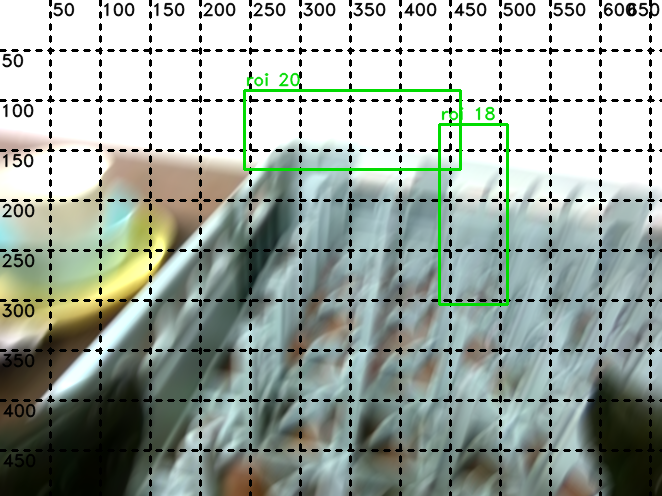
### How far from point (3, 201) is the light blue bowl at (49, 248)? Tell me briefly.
Roughly 0.043 m.

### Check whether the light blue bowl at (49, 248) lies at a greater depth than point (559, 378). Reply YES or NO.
YES

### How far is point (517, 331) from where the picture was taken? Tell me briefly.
Roughly 0.318 m.

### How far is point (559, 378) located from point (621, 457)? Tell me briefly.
Just about 0.251 m.

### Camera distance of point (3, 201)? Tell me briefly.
0.326 m.

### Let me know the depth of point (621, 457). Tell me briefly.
Its depth is about 0.079 m.

